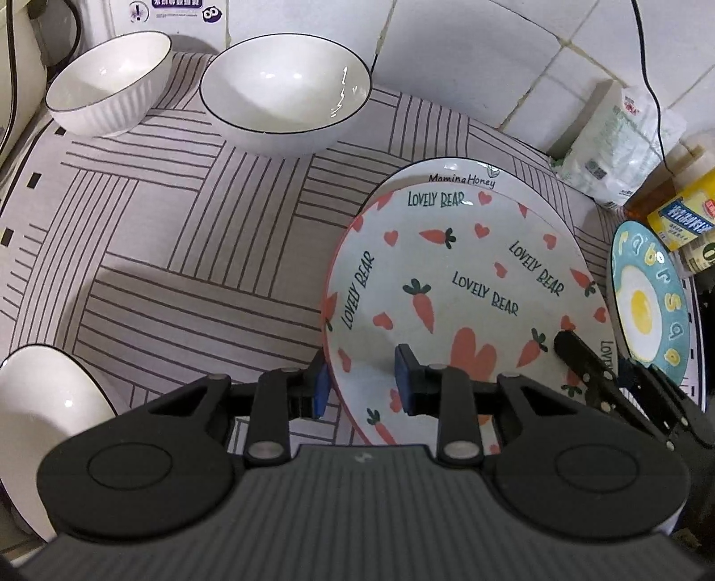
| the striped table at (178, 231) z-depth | 19.9 cm |
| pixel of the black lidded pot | no black lidded pot visible |
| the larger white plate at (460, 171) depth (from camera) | 22.2 cm |
